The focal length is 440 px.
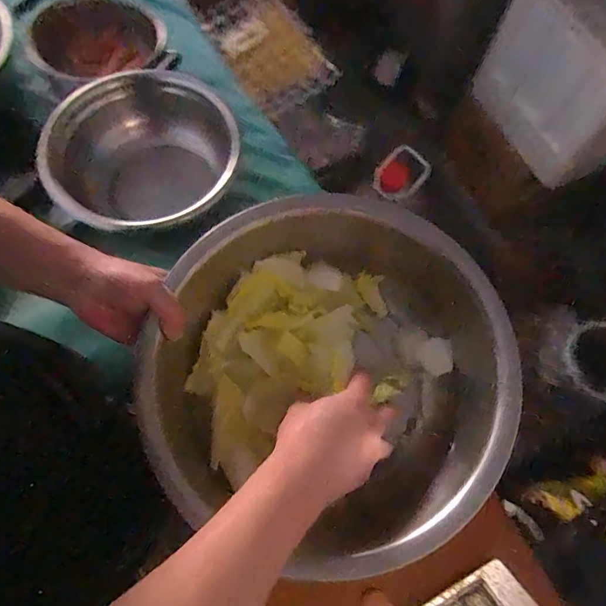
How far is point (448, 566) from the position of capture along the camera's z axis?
68.0cm

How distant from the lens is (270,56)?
1.399 m

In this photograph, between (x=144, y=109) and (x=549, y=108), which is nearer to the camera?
(x=144, y=109)

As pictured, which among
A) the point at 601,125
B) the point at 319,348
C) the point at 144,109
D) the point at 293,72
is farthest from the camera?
the point at 293,72

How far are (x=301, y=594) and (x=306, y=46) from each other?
139.5 cm

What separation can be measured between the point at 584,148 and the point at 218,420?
4.156 ft

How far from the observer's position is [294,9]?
1421 millimetres

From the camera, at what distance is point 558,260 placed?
1.218 meters

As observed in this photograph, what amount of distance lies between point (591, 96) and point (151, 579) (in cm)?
133.9

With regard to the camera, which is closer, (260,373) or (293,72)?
(260,373)

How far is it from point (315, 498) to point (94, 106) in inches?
27.86

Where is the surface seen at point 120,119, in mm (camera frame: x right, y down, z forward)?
(-297, -297, 743)

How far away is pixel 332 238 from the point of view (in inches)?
19.78

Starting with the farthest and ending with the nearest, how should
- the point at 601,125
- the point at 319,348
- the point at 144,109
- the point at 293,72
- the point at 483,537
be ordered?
the point at 293,72 → the point at 601,125 → the point at 144,109 → the point at 483,537 → the point at 319,348

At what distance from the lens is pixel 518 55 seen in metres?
1.071

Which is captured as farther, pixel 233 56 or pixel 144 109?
pixel 233 56

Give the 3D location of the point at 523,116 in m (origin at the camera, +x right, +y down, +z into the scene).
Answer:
(0.611, -0.512, 1.210)

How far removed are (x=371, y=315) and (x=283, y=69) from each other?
3.756ft

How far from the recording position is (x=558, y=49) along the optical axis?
1.021 m

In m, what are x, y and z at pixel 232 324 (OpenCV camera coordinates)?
(-0.074, 0.023, 0.465)

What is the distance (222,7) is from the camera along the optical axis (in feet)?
5.026

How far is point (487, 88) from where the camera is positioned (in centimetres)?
122.8

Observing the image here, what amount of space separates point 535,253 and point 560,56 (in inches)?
20.22
